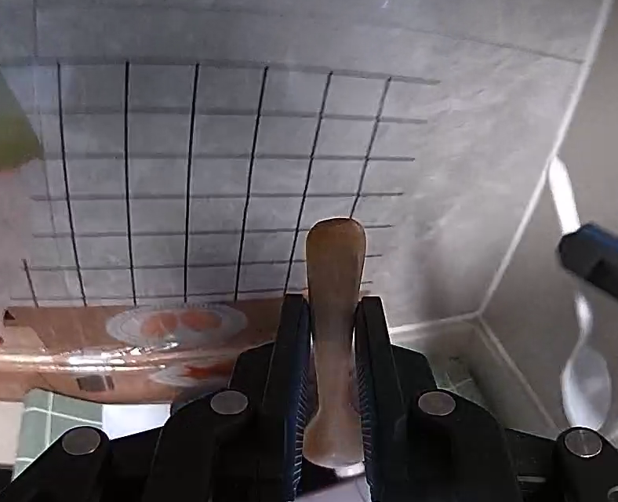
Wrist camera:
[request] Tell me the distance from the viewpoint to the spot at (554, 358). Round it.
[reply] The spot at (554, 358) sits about 0.40 m away.
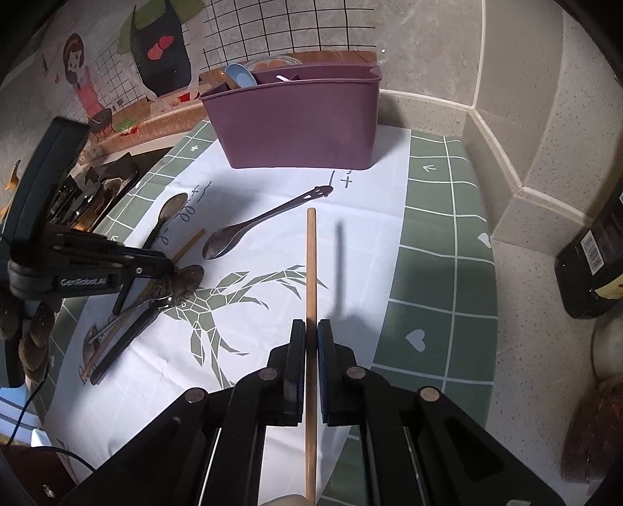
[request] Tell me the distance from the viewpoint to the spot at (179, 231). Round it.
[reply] The spot at (179, 231) sits about 0.23 m away.
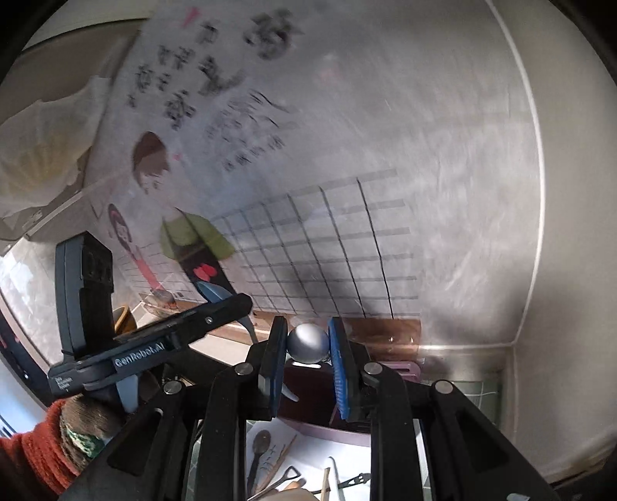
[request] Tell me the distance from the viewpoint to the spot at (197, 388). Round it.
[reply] The spot at (197, 388) sits about 0.07 m away.
